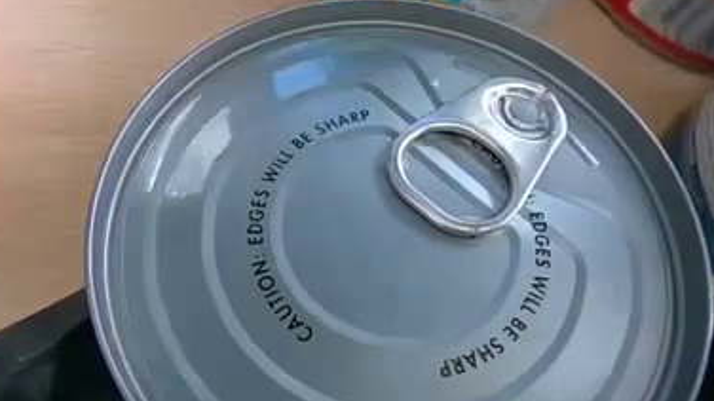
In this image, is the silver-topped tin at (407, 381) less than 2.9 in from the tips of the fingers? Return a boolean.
true

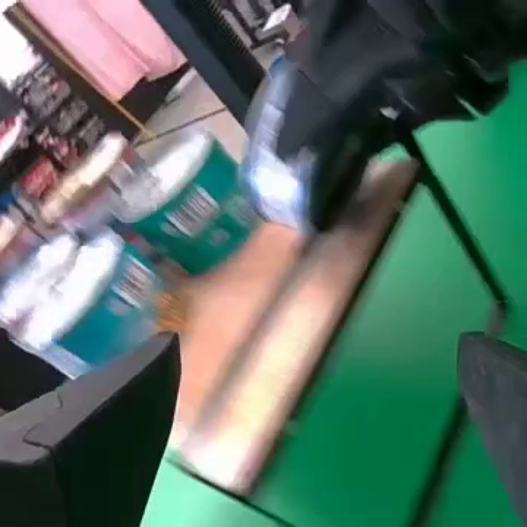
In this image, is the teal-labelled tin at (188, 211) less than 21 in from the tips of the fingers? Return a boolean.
true

